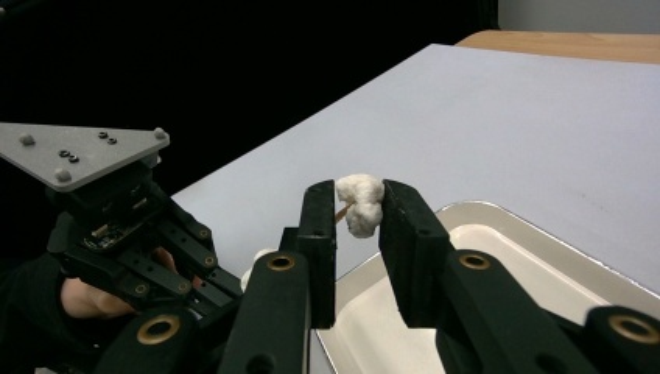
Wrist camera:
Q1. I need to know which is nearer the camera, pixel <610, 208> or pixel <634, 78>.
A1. Pixel <610, 208>.

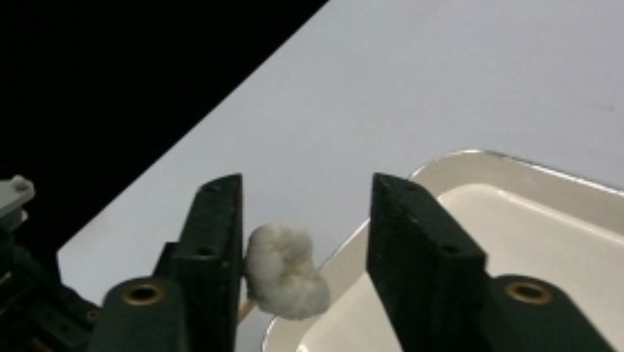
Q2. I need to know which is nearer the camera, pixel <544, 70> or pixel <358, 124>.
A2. Pixel <544, 70>.

